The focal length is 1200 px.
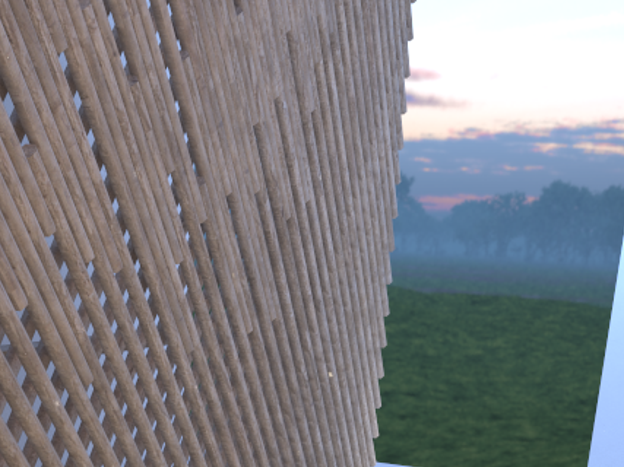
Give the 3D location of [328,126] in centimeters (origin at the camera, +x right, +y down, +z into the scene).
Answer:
(4, -28, 393)

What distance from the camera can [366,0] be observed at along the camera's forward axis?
424cm

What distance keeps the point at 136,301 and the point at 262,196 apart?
2.64 ft

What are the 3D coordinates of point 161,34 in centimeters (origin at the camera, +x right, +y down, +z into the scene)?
(-30, -36, 277)

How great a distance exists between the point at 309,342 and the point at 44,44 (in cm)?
174

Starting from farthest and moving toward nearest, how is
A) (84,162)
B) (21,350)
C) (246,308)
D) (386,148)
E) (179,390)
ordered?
(386,148)
(246,308)
(179,390)
(84,162)
(21,350)

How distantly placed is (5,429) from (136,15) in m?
0.87

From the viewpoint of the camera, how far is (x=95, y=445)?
247cm

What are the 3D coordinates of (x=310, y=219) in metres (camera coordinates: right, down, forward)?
(-0.01, -0.03, 3.85)

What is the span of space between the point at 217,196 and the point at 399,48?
1.81m

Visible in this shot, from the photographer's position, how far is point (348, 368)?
4375 mm

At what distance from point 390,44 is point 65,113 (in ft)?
7.92

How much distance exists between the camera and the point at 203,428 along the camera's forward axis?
9.93 ft

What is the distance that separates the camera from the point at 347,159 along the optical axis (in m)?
4.21

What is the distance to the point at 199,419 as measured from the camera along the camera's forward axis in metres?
3.01

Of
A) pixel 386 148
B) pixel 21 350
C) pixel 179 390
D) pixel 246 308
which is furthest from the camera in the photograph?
pixel 386 148

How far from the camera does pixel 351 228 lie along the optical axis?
4.28 m

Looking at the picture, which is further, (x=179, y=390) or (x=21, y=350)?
(x=179, y=390)

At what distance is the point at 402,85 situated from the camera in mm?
4808

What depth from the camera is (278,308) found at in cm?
354

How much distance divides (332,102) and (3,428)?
2081mm

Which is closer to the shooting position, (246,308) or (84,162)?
(84,162)
